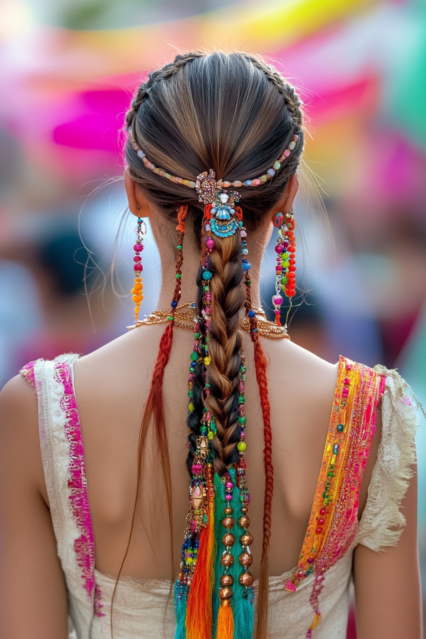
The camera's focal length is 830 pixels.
The span of the beaded earring at (285,261) along its longest direction is 11 cm.
The distance between the camera and the beaded headband at (205,174) comes out to 66 cm.
Taking its longest dimension, the earring with pink bead at (139,266) measures about 11 cm.
In camera coordinates, the beaded earring at (285,261) has a depth of 77 cm.
